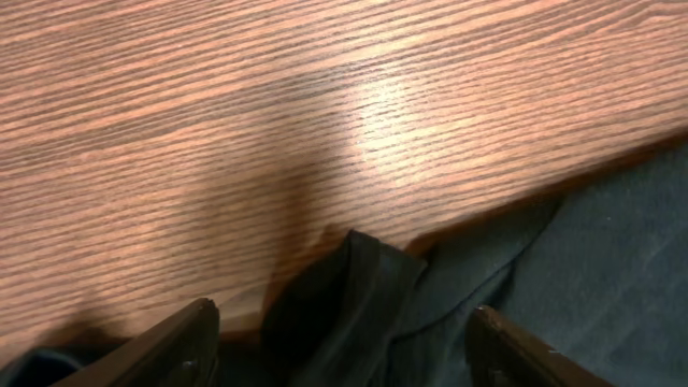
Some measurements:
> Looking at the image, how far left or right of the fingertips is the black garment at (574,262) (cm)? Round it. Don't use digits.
eleven centimetres to the right
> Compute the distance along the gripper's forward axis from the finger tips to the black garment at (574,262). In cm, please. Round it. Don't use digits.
seven centimetres
